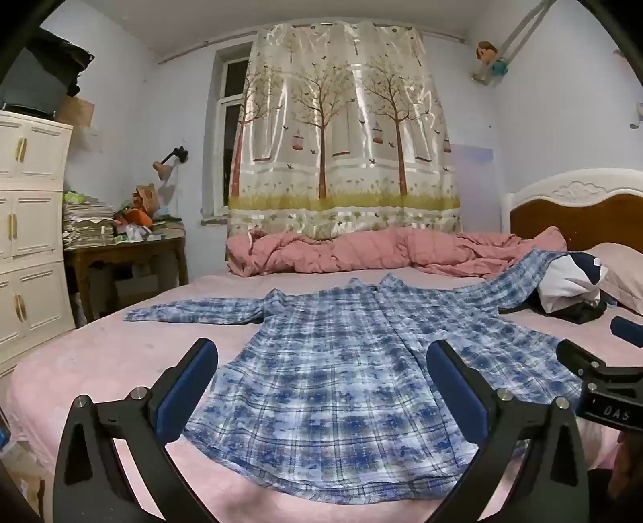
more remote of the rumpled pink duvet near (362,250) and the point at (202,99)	The point at (202,99).
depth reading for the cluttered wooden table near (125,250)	1.05 m.
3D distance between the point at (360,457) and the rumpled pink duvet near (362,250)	1.12 m.
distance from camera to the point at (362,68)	1.31 m.
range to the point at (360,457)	0.18 m.
